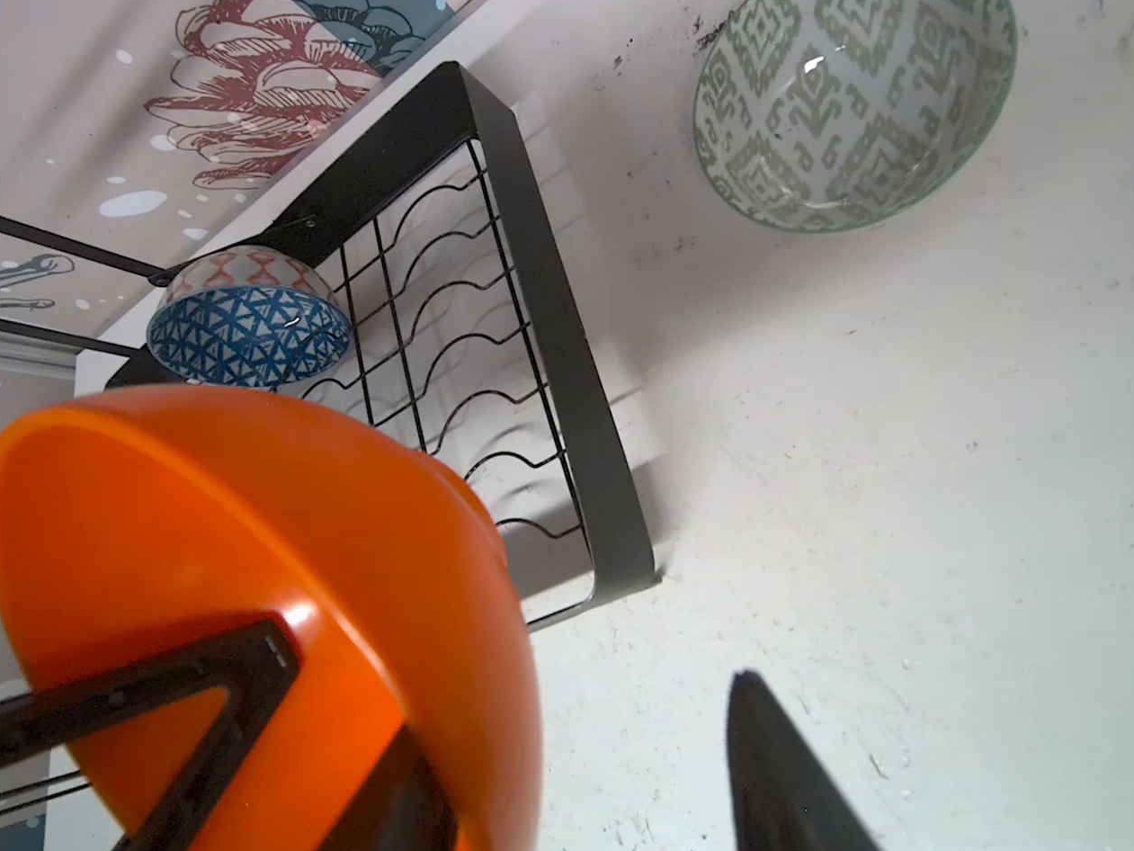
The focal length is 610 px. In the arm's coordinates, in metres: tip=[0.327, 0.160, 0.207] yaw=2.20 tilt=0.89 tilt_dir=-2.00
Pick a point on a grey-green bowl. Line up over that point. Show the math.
Grey-green bowl: at (864, 58)
Going straight down, the gripper lands at: (830, 599)
Offset right in the image ≈ 0.043 m
Offset up in the image ≈ 0.219 m
Image right, in the arm's axes = (cos(yaw), sin(yaw)) = (cos(2.20), sin(2.20)) = (-0.589, 0.808)
Image up, in the arm's axes = (-sin(yaw), cos(yaw)) = (-0.808, -0.589)
Move = offset right × image right + offset up × image up = 0.043 × (-0.589, 0.808) + 0.219 × (-0.808, -0.589) = (-0.202, -0.094) m
Target = tip + move = (0.327, 0.160) + (-0.202, -0.094) = (0.125, 0.066) m
Length of the move = √((-0.202)² + (-0.094)²) = 0.223 m
Lined up to begin with (within 0.02 m)? 0.223 ≥ 0.02, so no
